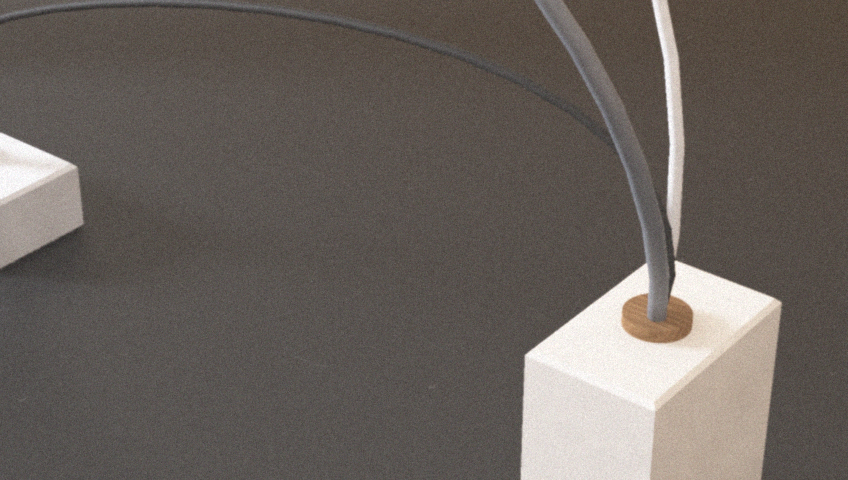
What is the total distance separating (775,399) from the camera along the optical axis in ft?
2.590

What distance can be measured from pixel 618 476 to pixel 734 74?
46.4cm

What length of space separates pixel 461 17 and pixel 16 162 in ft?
1.093

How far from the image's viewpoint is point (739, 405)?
67.8cm

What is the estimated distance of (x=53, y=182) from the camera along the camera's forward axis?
885 mm

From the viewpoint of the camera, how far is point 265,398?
790mm

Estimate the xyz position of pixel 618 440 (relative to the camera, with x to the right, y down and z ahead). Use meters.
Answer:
(0.066, 0.068, 0.638)

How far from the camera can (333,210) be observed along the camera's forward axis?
926mm

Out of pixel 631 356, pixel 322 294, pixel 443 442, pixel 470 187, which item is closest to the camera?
pixel 631 356

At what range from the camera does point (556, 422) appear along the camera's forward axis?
0.653m

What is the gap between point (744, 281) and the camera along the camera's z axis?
870 mm

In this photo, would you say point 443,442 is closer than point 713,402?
No

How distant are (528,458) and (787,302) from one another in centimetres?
23.0

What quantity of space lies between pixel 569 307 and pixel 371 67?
270 millimetres

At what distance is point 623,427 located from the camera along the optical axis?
633 millimetres

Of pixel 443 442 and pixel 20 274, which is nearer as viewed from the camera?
pixel 443 442

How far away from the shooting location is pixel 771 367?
2.268ft

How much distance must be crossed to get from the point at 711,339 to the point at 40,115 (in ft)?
1.592

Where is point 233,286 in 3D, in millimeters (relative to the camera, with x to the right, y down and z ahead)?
(-88, 22, 866)

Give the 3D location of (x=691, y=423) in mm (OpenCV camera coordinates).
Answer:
(93, 64, 649)

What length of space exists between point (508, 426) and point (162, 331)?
0.548 ft

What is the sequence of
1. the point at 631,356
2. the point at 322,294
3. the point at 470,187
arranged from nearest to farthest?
the point at 631,356 < the point at 322,294 < the point at 470,187
